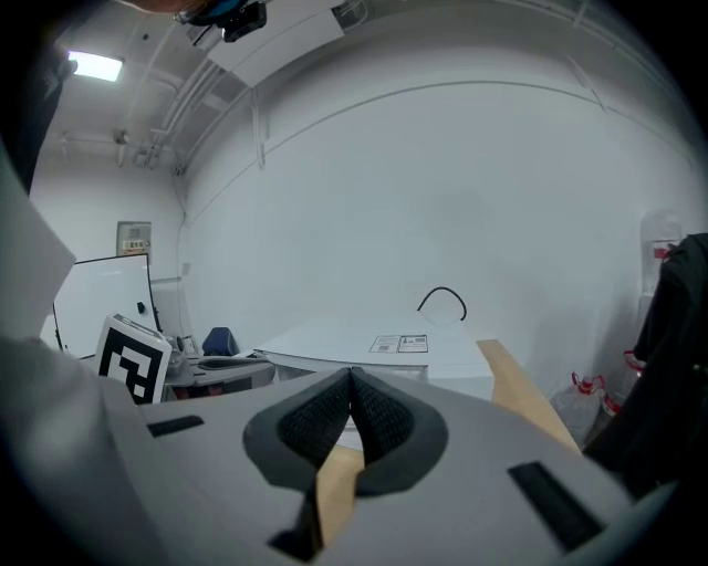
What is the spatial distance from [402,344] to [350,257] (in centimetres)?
60.0

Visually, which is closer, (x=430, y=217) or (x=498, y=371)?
(x=498, y=371)

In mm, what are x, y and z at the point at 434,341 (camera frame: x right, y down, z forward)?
(131, 95, 251)

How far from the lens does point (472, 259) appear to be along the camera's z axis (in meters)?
0.61

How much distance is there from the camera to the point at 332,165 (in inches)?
30.88

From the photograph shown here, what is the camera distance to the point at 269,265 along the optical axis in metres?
1.00

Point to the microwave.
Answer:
(365, 336)

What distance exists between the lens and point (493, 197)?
54.5cm

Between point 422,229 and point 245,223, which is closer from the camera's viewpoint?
point 422,229

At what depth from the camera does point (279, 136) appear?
35.11 inches

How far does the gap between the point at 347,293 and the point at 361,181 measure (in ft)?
1.84

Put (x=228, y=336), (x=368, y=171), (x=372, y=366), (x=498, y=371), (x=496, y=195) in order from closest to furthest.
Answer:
(x=372, y=366) → (x=498, y=371) → (x=496, y=195) → (x=368, y=171) → (x=228, y=336)

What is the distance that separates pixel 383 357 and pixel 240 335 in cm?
144.6

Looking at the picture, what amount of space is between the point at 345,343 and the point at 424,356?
0.14 metres

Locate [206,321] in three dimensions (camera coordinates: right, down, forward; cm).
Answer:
(-157.9, 40.3, 141.7)

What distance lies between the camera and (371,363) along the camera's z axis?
0.22 meters

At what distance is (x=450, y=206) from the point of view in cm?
62.0

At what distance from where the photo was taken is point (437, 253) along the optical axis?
665 mm
